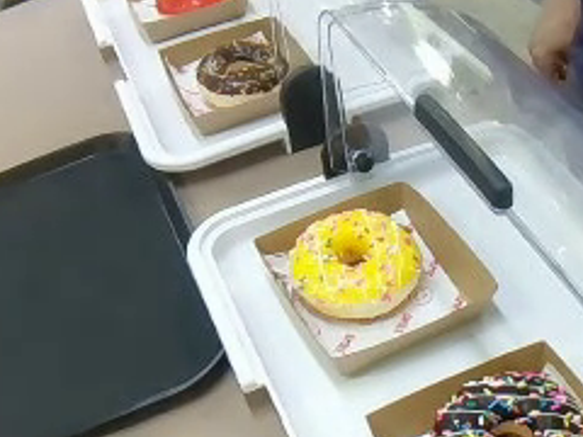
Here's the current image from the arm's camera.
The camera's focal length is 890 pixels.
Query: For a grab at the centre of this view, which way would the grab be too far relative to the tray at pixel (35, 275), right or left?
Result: Right
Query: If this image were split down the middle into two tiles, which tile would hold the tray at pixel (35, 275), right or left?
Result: Left
